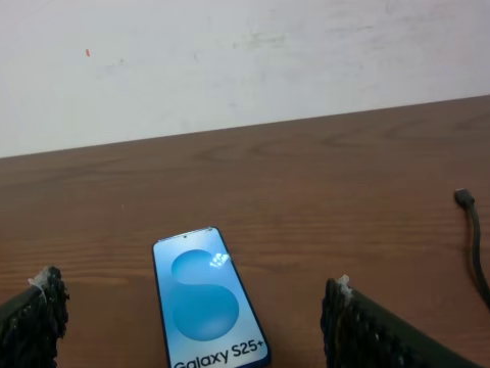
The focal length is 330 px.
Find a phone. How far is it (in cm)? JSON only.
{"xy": [215, 337], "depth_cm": 25.2}
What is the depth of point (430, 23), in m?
0.512
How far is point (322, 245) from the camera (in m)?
0.328
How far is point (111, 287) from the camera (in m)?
0.323
